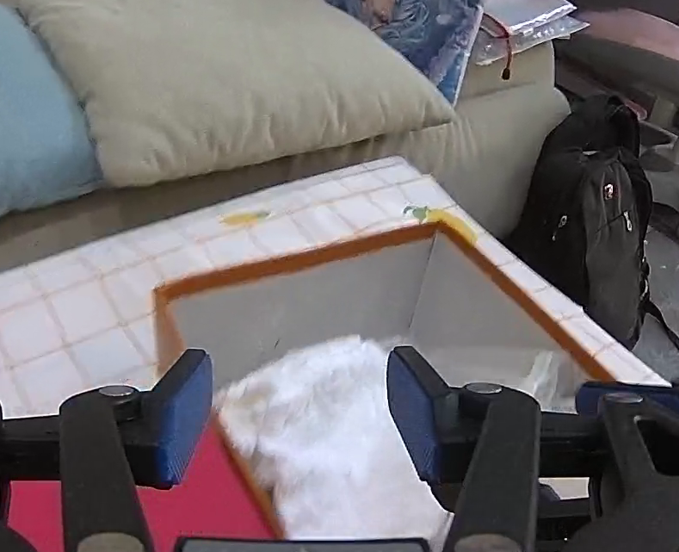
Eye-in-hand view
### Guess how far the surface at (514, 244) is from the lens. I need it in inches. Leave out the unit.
42.6

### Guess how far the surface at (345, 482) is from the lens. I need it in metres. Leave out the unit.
0.321

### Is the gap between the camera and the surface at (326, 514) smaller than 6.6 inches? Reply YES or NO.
NO

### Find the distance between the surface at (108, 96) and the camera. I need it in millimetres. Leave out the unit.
587

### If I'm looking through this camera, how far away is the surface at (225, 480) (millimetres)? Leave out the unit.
269

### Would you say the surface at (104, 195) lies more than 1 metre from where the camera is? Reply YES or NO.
NO

